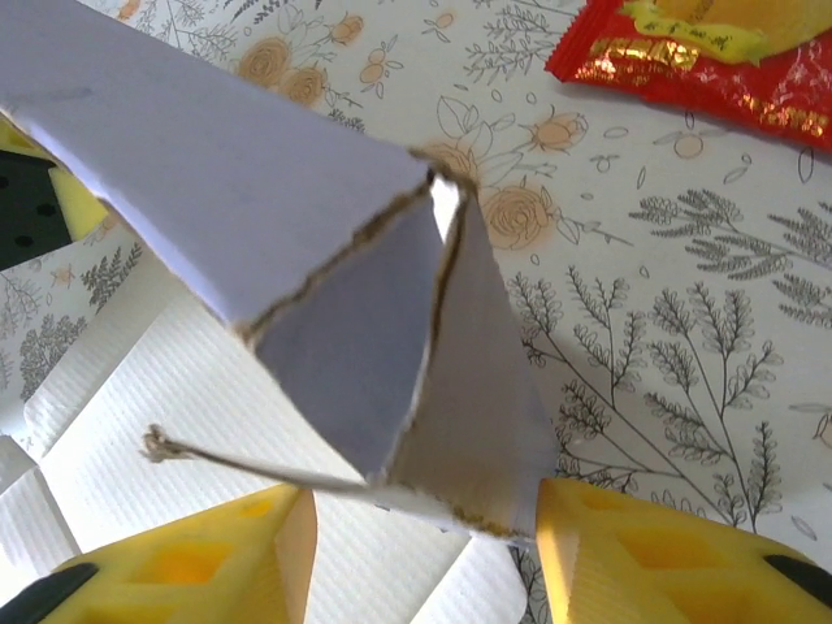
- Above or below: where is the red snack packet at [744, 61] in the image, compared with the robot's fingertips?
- Above
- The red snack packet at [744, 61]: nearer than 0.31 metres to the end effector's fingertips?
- Yep
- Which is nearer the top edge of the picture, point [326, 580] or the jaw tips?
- The jaw tips
